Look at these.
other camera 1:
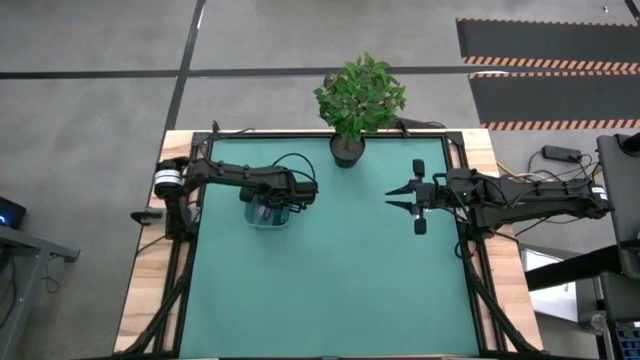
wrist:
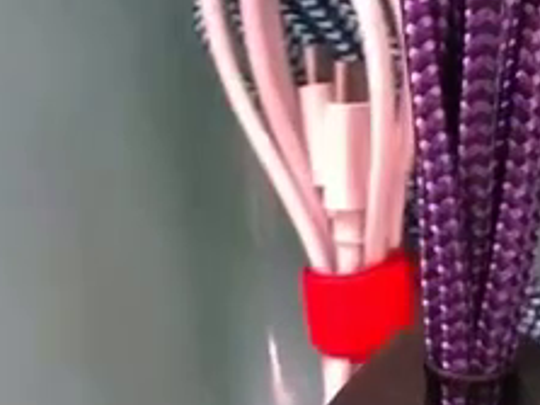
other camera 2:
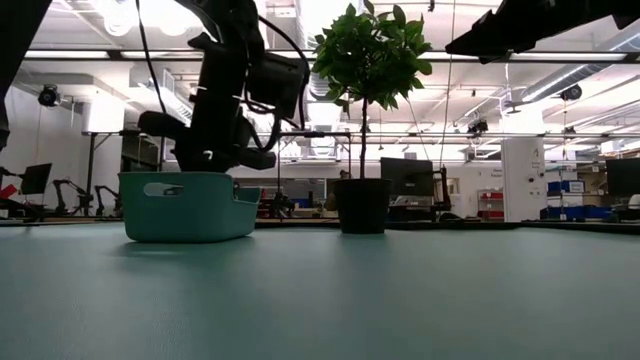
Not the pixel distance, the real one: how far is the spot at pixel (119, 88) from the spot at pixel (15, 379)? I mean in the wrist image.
5.7 cm
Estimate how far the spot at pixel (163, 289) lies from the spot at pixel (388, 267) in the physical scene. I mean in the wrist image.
4.9 cm
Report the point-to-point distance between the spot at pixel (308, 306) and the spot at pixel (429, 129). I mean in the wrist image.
6.9 cm
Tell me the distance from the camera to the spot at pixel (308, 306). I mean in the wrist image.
14.3 cm
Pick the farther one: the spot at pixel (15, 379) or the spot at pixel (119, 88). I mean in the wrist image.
The spot at pixel (119, 88)
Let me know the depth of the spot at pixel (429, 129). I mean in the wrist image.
8.1 cm
